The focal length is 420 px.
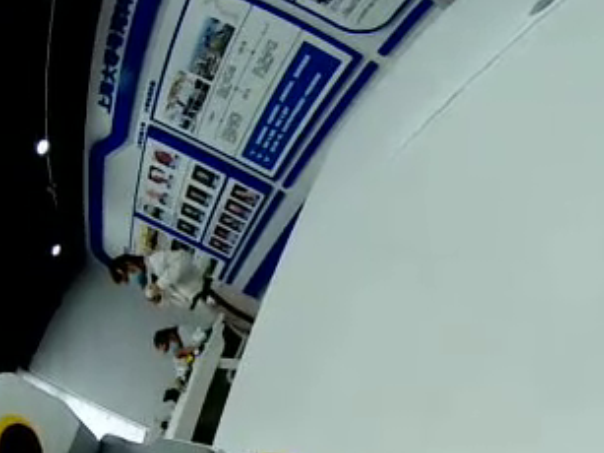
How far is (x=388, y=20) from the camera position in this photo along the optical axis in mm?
1950

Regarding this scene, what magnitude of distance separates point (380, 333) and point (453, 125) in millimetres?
203

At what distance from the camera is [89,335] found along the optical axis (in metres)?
3.891

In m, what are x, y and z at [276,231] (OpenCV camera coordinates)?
(-0.203, 0.035, 3.331)

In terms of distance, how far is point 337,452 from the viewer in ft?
0.716

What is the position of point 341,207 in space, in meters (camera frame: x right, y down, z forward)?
(0.053, -0.026, 0.575)

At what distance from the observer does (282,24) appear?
2123 mm

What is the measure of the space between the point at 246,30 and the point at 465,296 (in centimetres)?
236.1

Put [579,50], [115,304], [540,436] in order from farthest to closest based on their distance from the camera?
[115,304] → [579,50] → [540,436]

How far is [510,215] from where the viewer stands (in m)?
0.186

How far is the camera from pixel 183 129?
110.95 inches

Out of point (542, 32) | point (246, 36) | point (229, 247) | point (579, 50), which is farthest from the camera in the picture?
point (229, 247)

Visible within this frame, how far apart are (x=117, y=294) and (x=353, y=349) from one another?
4.466 m

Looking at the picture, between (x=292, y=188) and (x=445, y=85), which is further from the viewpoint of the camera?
(x=292, y=188)

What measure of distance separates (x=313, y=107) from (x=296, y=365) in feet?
7.339

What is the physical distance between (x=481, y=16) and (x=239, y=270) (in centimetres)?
349.7

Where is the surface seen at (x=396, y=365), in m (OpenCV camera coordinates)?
(0.050, 0.074, 0.209)

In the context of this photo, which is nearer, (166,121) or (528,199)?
(528,199)

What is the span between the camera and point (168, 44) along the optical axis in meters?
2.356

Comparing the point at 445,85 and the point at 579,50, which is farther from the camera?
the point at 445,85

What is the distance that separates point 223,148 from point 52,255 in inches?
85.30

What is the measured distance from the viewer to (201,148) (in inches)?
114.93

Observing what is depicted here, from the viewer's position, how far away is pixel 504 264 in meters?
0.170
